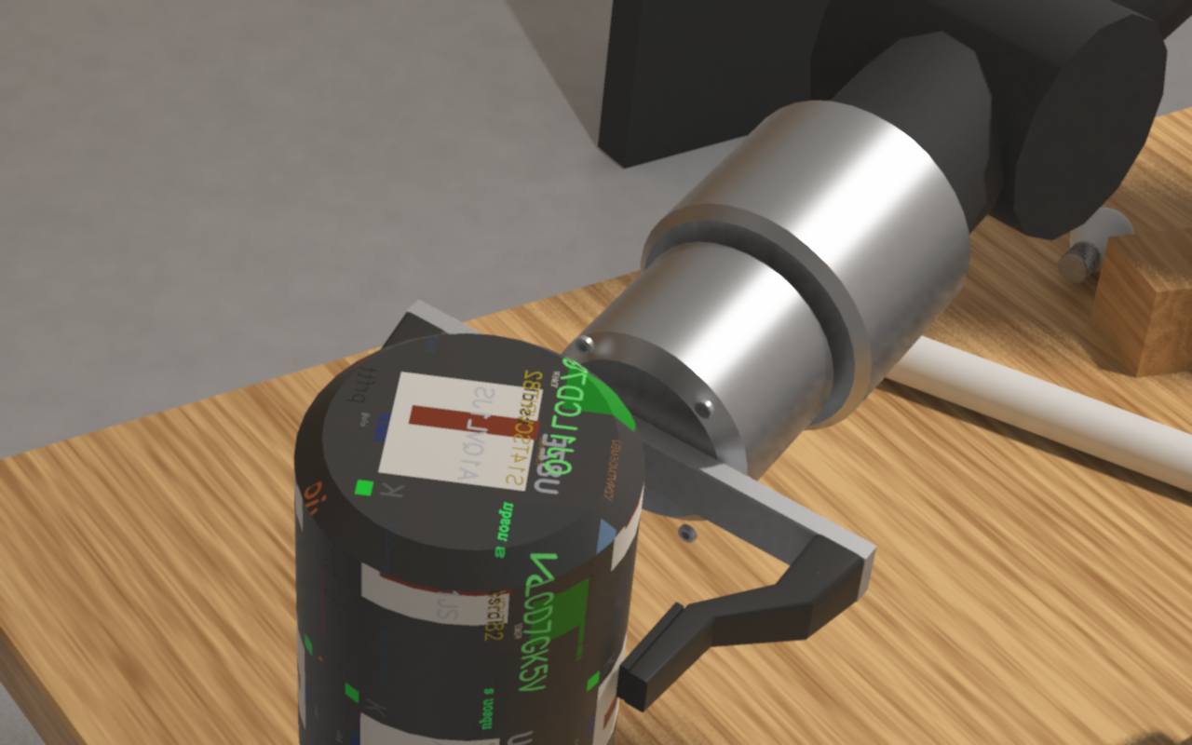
Report the depth value at the bulb at x=1091, y=244. Report lengths in meters.

1.44

Report the depth value at the surface at x=57, y=486. Report lengths in meters.

1.24

Report the depth value at the surface at x=941, y=368. Report lengths in meters.

1.34

Report the depth value at the surface at x=1160, y=107. Report lengths in meters.

3.44

